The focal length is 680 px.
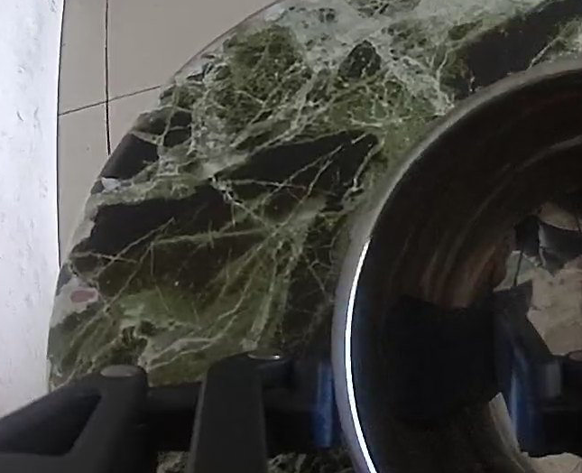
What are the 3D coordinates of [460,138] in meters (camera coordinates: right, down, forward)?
(0.035, -0.020, 0.136)

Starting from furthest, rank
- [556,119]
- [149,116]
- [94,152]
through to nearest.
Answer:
[94,152]
[149,116]
[556,119]

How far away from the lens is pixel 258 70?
0.231m

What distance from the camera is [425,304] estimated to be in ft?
0.445

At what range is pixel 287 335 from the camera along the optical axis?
194mm

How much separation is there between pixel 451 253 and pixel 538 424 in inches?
1.99

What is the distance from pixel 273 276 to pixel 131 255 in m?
0.048

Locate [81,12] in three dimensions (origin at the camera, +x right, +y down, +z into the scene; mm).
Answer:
(-327, -323, 941)

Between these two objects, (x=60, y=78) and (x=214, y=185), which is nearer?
(x=214, y=185)

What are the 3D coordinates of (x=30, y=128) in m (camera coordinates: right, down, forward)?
(-0.328, -0.122, 0.783)

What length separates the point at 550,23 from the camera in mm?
222

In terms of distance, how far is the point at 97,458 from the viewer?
79 millimetres

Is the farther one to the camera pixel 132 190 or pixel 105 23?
pixel 105 23

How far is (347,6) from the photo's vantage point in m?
0.236

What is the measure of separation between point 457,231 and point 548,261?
2.4 cm

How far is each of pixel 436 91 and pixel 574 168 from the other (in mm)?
87

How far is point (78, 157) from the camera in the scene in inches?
33.38

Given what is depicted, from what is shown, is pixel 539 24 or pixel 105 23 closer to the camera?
pixel 539 24

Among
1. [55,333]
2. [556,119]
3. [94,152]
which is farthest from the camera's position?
[94,152]

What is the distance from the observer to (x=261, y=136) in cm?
22.1

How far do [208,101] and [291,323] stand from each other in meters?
0.084

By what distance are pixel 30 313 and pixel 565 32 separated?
0.626 meters

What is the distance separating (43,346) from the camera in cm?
69.8
